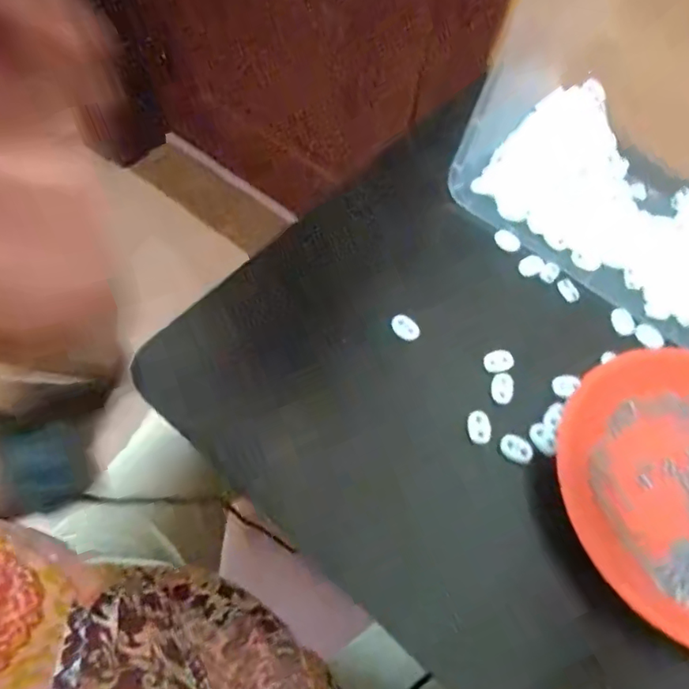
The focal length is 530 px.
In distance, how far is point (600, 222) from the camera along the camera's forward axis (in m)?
0.464

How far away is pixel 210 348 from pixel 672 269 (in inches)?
15.56

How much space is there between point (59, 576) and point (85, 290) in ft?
0.488

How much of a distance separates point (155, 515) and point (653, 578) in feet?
1.303

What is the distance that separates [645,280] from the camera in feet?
1.435

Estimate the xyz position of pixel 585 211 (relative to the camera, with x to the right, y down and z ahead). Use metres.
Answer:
(0.214, -0.118, 0.468)

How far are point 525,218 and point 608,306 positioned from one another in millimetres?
106

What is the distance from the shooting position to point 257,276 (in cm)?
43.6

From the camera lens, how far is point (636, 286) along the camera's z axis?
1.430 ft

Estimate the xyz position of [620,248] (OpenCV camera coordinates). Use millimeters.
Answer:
(237, -82, 452)

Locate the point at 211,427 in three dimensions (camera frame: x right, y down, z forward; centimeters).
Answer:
(-11.6, 7.2, 46.0)

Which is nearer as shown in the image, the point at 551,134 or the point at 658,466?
the point at 658,466

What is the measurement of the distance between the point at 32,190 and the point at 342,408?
368 mm

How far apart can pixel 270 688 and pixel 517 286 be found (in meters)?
0.341

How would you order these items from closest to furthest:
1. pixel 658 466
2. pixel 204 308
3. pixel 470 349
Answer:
pixel 658 466
pixel 204 308
pixel 470 349

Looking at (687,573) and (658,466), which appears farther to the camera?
(658,466)

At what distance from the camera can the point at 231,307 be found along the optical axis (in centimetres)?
43.7

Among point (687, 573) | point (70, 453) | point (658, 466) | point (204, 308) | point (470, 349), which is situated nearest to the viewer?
point (70, 453)

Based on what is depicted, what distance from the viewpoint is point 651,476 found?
0.370 metres

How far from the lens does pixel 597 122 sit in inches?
19.26

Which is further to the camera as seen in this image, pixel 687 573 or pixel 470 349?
pixel 470 349

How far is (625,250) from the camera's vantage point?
1.481 ft

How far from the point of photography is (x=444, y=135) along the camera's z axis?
1.430 ft
